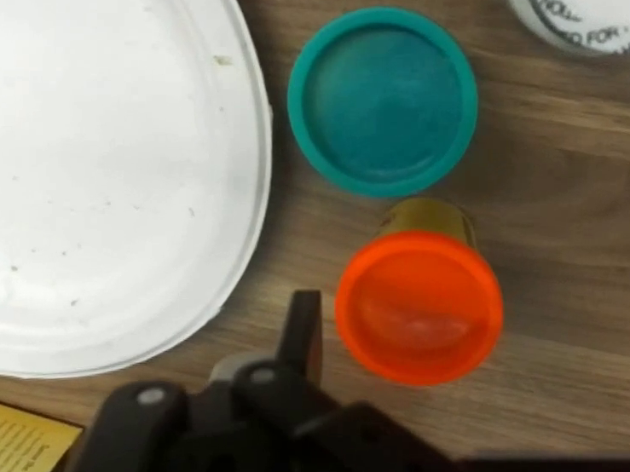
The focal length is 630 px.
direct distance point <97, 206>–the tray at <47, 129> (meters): 0.034
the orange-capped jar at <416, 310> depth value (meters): 0.175
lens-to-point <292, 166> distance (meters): 0.235
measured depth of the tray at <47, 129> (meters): 0.248
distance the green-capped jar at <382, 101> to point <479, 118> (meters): 0.061
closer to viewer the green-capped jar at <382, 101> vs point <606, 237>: green-capped jar at <382, 101>
